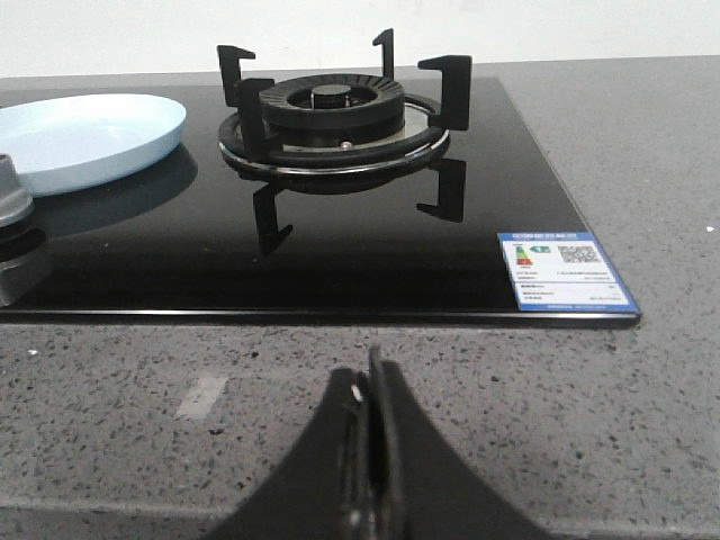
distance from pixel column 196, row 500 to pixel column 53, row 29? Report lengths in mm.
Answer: around 707 millimeters
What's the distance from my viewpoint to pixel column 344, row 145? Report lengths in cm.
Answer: around 38.2 centimeters
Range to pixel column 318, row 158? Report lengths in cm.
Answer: around 36.3 centimeters
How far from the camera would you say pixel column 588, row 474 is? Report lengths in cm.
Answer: around 16.7 centimeters
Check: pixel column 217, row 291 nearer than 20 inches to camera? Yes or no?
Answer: yes
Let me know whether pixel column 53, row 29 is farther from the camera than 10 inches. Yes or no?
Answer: yes
